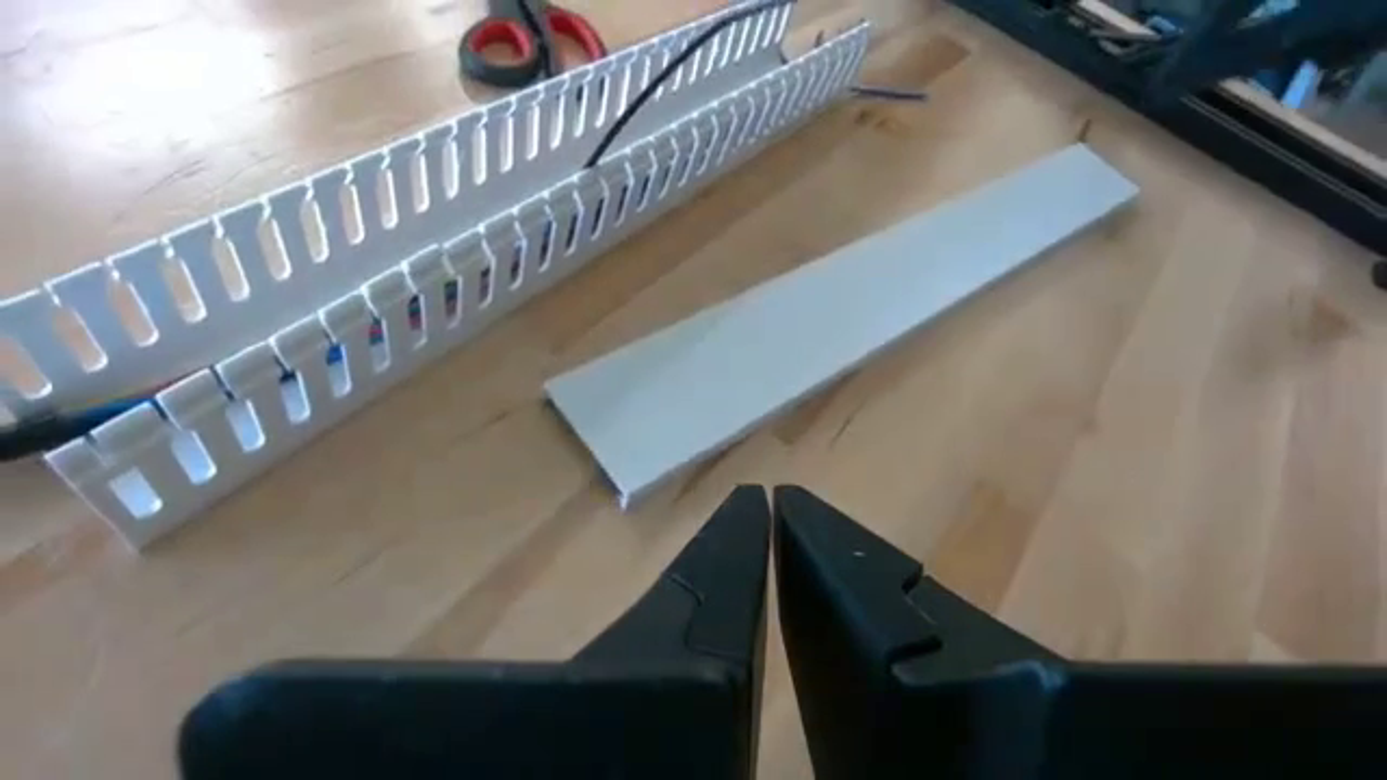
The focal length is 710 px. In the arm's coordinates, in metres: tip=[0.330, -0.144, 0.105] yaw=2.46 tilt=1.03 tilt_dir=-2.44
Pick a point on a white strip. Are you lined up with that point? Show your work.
White strip: at (176, 453)
Where the gripper would land, going straight down: (618, 703)
Gap right in the picture ≈ -0.126 m
Gap up in the picture ≈ 0.049 m
Picture right, in the arm's axes = (cos(yaw), sin(yaw)) = (cos(2.46), sin(2.46)) = (-0.777, 0.630)
Picture up, in the arm's axes = (-sin(yaw), cos(yaw)) = (-0.630, -0.777)
Move = gap right · picture right + gap up · picture up = -0.126 · (-0.777, 0.630) + 0.049 · (-0.630, -0.777) = (0.067, -0.117) m
Goal = tip + move = (0.330, -0.144) + (0.067, -0.117) = (0.397, -0.261) m
Distance to move = √(0.067² + (-0.117)²) = 0.135 m
Lined up (within 0.02 m)? 0.135 ≥ 0.02, so no
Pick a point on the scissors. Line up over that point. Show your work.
Scissors: at (503, 31)
Where the gripper would land, going straight down: (618, 703)
Gap right in the picture ≈ -0.084 m
Gap up in the picture ≈ 0.316 m
Picture right, in the arm's axes = (cos(yaw), sin(yaw)) = (cos(2.46), sin(2.46)) = (-0.777, 0.630)
Picture up, in the arm's axes = (-sin(yaw), cos(yaw)) = (-0.630, -0.777)
Move = gap right · picture right + gap up · picture up = -0.084 · (-0.777, 0.630) + 0.316 · (-0.630, -0.777) = (-0.134, -0.298) m
Goal = tip + move = (0.330, -0.144) + (-0.134, -0.298) = (0.196, -0.442) m
Distance to move = √((-0.134)² + (-0.298)²) = 0.327 m
Lined up before the move (within 0.02 m)? 0.327 ≥ 0.02, so no
